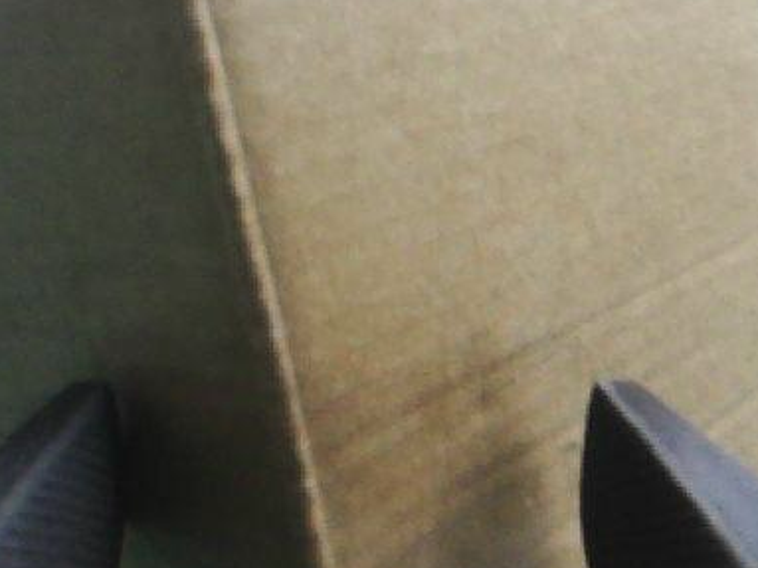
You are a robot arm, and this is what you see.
What is the distance between the camera and the brown box at <327, 109>?
Options: 69 mm | 109 mm | 43 mm | 172 mm
Answer: 109 mm
Tell me how to nudge the arm so it's aiming right at the brown box at <327, 109>.
Options: left 4 mm / down 42 mm | left 4 mm / up 42 mm
Answer: left 4 mm / up 42 mm
